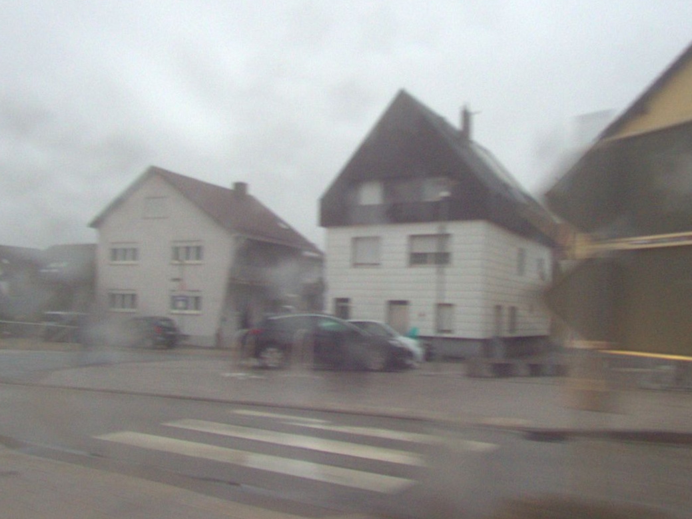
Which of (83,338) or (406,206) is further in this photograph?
(406,206)

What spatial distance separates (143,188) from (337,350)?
26.6 metres

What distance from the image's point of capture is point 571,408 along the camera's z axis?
9.52 m

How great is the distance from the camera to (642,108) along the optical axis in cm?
286

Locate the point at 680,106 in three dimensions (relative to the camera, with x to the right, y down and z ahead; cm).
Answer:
(133, -59, 271)

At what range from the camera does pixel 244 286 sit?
3923 centimetres

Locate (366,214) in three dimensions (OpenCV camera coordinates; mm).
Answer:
(1016, -2130, 33369)

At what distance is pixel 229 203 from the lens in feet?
139

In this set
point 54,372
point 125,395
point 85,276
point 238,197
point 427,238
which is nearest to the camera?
point 125,395

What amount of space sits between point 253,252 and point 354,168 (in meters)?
9.59

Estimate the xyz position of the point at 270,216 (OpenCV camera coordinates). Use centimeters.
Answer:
(-523, -285, 4607)

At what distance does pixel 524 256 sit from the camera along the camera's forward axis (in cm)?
3613

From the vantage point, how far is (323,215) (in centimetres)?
3454

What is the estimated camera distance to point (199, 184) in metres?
42.4

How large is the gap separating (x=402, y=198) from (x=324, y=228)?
4.67m

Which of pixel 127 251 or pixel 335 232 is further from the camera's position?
pixel 127 251

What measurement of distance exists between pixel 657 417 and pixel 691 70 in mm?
7080

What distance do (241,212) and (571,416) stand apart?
115ft

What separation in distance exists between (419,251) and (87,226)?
2134cm

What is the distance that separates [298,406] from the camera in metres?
9.80

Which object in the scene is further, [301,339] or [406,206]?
[406,206]

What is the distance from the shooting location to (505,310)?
3310 cm

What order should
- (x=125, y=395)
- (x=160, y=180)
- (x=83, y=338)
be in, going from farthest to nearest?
1. (x=160, y=180)
2. (x=83, y=338)
3. (x=125, y=395)
